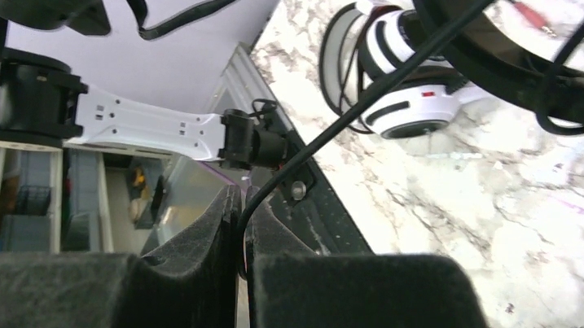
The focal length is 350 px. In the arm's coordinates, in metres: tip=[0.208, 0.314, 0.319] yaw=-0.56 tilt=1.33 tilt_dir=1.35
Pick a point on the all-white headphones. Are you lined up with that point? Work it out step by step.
All-white headphones: pixel (415, 110)
Going straight down, the gripper lands at: (518, 221)
Error right in the image ≈ -0.037 m
Error up in the image ≈ 0.102 m
Image right, in the arm's axes = (cos(yaw), sin(yaw)) = (cos(-0.56), sin(-0.56)) = (0.847, -0.531)
Image up, in the arm's axes = (-sin(yaw), cos(yaw)) = (0.531, 0.847)
Move = error right * image right + error up * image up = -0.037 * (0.847, -0.531) + 0.102 * (0.531, 0.847) = (0.023, 0.106) m
Goal = tip + move = (0.208, 0.314) + (0.023, 0.106) = (0.231, 0.420) m
Length of the move = sqrt(0.023^2 + 0.106^2) = 0.108 m
Lined up (within 0.02 m)? 0.108 >= 0.02, so no
